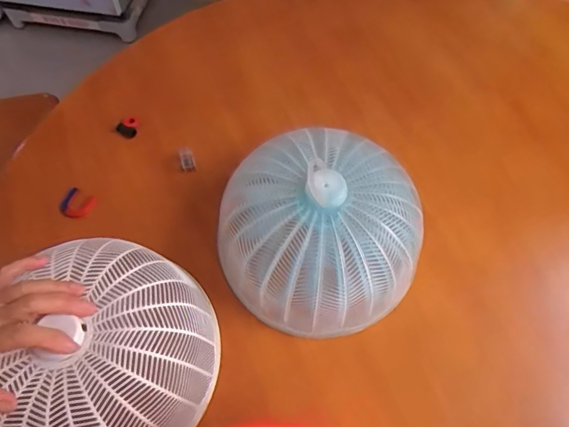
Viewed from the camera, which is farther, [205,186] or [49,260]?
[205,186]

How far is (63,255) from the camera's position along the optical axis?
42.5 centimetres

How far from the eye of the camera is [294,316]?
467 mm

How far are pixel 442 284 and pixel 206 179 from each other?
0.341 meters

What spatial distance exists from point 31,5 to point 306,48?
143.6 cm

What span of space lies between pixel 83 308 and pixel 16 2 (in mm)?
1720

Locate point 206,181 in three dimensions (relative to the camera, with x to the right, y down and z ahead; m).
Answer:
(-0.107, -0.044, 0.597)

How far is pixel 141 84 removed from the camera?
658 millimetres

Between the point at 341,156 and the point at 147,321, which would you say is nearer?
the point at 147,321

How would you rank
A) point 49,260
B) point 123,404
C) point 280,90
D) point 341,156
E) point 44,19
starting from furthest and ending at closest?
point 44,19, point 280,90, point 341,156, point 49,260, point 123,404

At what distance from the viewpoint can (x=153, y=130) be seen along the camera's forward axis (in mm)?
630

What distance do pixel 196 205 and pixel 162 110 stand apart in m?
0.164

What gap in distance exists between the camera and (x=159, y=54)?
0.691m

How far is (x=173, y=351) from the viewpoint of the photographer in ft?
1.303

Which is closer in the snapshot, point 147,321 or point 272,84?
point 147,321

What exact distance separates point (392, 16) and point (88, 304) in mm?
636

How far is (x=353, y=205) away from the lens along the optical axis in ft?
1.451

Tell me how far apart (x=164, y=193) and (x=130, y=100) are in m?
0.170

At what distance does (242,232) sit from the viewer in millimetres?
446

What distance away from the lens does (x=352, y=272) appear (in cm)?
45.6

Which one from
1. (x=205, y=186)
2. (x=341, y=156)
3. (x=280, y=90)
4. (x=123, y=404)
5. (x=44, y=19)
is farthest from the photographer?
(x=44, y=19)

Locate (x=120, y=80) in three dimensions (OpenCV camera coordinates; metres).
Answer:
(-0.253, -0.205, 0.665)

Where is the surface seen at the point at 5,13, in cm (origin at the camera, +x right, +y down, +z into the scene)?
(-109.8, -78.7, 169.9)
